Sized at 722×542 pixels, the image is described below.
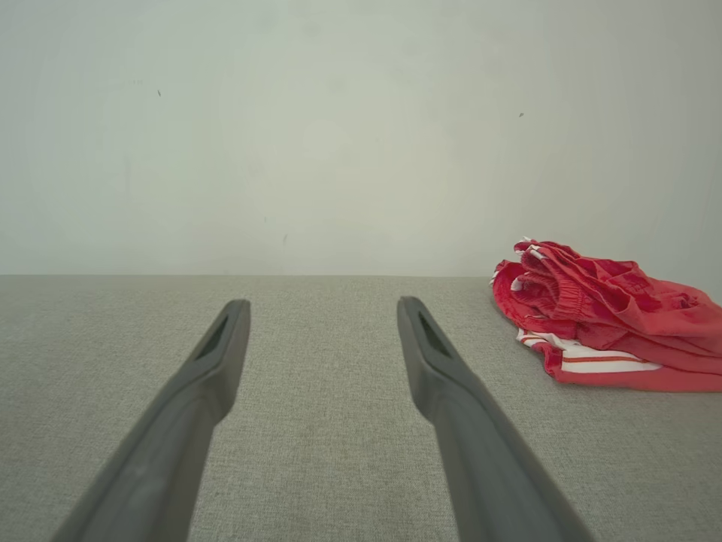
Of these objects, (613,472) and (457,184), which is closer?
(613,472)

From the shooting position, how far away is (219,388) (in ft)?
0.27

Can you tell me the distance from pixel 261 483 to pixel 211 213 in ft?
1.77

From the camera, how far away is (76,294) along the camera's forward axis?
0.41 metres

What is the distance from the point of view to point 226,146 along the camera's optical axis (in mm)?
606

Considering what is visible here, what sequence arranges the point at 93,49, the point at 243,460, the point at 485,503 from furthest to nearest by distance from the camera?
the point at 93,49
the point at 243,460
the point at 485,503

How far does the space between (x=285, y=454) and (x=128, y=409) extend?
0.13 metres

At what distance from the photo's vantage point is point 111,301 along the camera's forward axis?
0.40 metres

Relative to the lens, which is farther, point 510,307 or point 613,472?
point 510,307

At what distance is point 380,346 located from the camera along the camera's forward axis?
0.33m

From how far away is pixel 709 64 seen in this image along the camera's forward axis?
0.56 m

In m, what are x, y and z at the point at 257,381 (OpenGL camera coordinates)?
(-0.082, -0.087, -0.279)

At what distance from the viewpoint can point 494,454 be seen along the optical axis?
2.55 inches

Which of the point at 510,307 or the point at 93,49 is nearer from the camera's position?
the point at 510,307

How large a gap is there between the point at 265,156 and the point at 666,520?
0.63 m

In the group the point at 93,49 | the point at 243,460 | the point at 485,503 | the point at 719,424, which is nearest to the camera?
the point at 485,503

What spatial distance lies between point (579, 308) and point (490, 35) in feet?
1.46

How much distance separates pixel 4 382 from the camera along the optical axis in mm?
267

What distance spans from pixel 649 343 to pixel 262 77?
59.2 cm

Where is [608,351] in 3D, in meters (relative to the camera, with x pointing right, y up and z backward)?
(0.198, -0.065, -0.299)

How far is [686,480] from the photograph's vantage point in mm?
220

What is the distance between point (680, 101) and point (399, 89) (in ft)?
1.41

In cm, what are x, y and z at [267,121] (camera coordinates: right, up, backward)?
(-15.1, 23.8, -59.4)
